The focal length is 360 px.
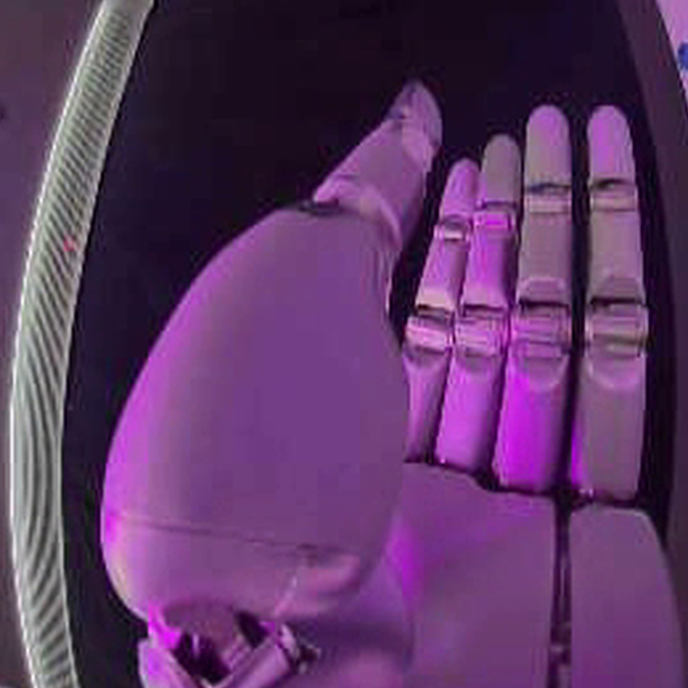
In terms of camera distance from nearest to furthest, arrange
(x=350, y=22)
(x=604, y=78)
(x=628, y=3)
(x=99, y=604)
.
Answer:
1. (x=628, y=3)
2. (x=604, y=78)
3. (x=350, y=22)
4. (x=99, y=604)

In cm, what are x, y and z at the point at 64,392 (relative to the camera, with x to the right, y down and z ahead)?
(-99.3, 18.5, 110.0)

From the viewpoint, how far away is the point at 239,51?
0.82m

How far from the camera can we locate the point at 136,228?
0.94 m

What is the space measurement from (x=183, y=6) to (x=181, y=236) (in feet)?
2.45

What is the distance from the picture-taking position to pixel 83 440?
101.7cm

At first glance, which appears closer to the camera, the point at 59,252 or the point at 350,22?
the point at 350,22

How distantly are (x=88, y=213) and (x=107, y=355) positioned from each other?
46.7 centimetres

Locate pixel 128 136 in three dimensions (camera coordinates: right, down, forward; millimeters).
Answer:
(-741, -523, 1016)

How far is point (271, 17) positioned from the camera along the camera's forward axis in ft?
2.57

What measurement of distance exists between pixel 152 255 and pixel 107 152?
519mm

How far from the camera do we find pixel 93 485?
3.211 ft

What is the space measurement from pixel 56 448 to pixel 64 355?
0.866ft

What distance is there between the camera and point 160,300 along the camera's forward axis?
0.87 m

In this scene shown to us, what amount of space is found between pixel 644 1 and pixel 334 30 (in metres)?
0.71

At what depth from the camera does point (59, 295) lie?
1.06 metres

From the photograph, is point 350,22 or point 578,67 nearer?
point 578,67

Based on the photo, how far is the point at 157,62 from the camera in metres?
0.99

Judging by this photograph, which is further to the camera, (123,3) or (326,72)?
(123,3)

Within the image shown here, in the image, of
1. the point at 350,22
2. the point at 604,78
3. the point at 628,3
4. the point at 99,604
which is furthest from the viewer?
the point at 99,604

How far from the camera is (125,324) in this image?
92.9 cm

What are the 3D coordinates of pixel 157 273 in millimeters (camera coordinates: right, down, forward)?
(-489, -130, 878)

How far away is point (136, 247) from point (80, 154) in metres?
0.48
